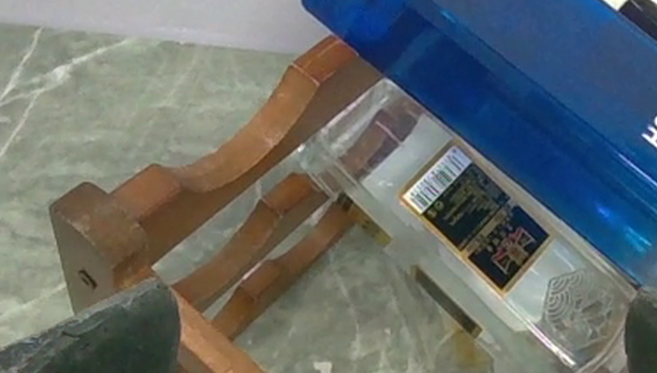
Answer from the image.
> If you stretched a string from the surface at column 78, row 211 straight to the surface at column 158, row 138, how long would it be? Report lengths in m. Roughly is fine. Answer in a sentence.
The surface at column 78, row 211 and the surface at column 158, row 138 are 0.34 metres apart.
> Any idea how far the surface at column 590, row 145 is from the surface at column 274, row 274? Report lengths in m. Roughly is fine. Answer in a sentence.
The vector from the surface at column 590, row 145 to the surface at column 274, row 274 has a length of 0.28 metres.
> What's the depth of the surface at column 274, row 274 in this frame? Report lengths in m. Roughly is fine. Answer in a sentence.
The distance from the camera to the surface at column 274, row 274 is 0.50 metres.
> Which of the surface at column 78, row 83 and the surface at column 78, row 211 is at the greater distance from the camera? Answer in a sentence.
Checking the surface at column 78, row 83 against the surface at column 78, row 211, the farther from the camera turns out to be the surface at column 78, row 83.
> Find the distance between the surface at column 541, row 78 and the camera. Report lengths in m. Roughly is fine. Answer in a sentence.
Measured from the camera, the surface at column 541, row 78 is 0.27 metres away.
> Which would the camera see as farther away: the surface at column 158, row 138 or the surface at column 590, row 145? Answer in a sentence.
Given the surface at column 158, row 138 and the surface at column 590, row 145, the farther one from the lens is the surface at column 158, row 138.
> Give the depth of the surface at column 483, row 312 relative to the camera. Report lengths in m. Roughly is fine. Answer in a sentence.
The range from the camera to the surface at column 483, row 312 is 0.37 metres.
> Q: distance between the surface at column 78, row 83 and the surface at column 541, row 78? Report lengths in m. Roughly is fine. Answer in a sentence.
Measured point to point, the surface at column 78, row 83 and the surface at column 541, row 78 are 0.42 metres apart.
